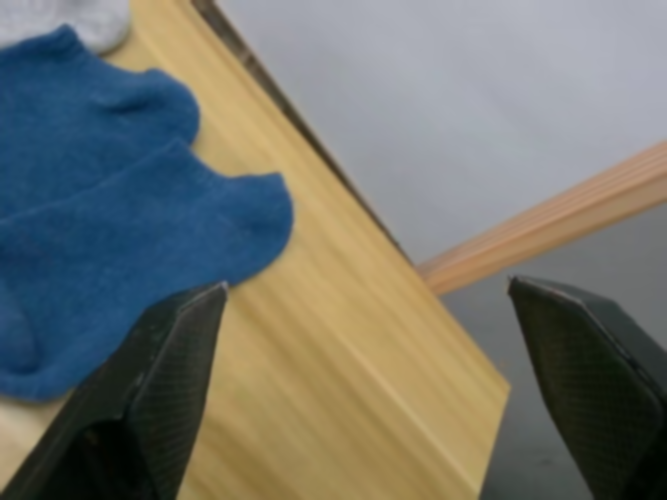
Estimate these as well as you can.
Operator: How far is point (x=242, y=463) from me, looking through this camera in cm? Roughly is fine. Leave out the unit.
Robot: 20
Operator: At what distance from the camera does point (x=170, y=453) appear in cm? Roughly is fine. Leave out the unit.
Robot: 7
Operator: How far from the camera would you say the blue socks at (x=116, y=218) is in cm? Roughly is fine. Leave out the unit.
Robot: 21
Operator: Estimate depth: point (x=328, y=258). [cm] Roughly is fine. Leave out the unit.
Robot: 29
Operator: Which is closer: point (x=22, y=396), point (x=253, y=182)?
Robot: point (x=22, y=396)
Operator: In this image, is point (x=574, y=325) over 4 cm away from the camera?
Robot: Yep.
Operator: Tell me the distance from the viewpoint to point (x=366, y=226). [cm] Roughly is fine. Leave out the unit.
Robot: 33
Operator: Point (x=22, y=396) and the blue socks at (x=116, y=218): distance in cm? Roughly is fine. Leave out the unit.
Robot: 9
